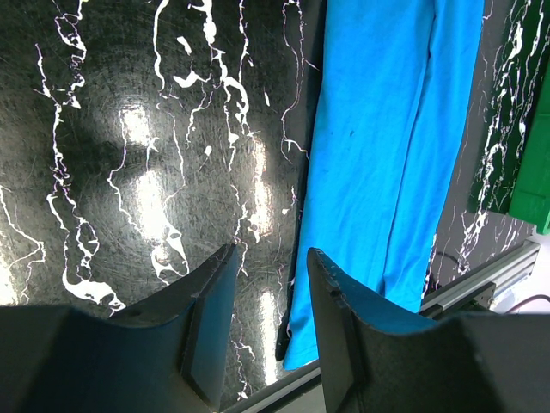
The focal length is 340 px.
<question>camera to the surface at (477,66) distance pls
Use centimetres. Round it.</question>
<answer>39 cm</answer>
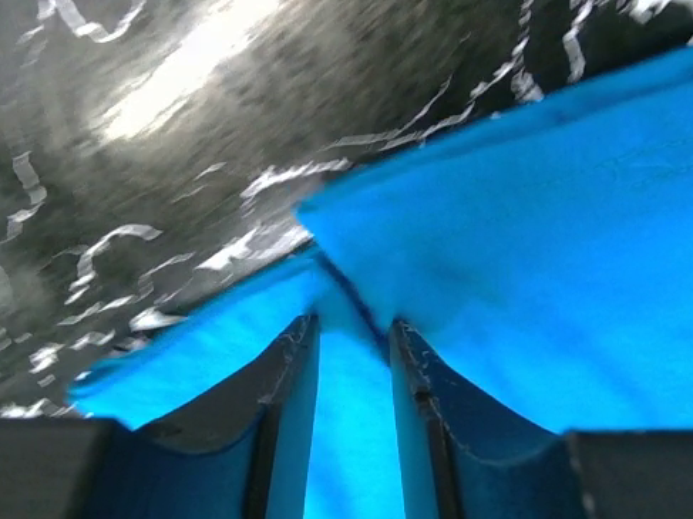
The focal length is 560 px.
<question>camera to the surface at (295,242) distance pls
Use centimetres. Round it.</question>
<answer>15 cm</answer>
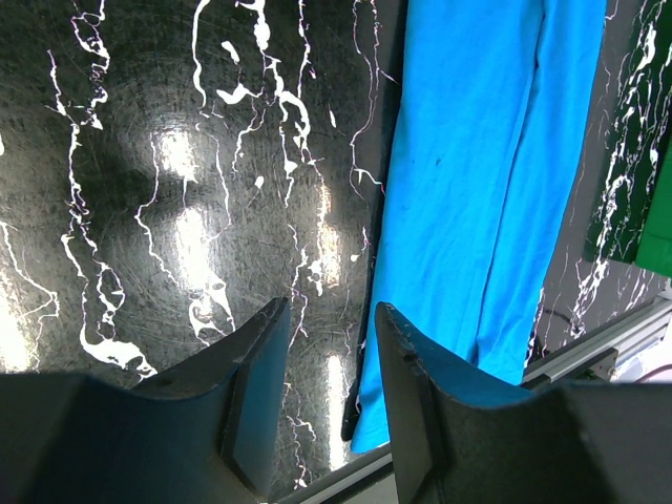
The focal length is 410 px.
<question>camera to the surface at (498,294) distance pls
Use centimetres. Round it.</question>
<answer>40 cm</answer>
